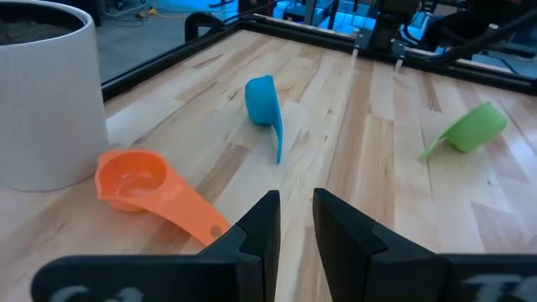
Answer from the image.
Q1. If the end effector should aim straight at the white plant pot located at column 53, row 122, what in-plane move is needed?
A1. 192mm left / 3mm up.

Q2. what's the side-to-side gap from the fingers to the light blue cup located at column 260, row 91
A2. 25mm left.

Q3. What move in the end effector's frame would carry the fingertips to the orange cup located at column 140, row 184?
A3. 138mm left / 64mm down / 141mm forward.

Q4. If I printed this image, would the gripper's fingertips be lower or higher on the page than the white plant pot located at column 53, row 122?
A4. Lower.

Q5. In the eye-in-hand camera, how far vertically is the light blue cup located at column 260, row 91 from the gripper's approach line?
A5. 12mm up.

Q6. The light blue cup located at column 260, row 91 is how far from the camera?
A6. Around 349mm.

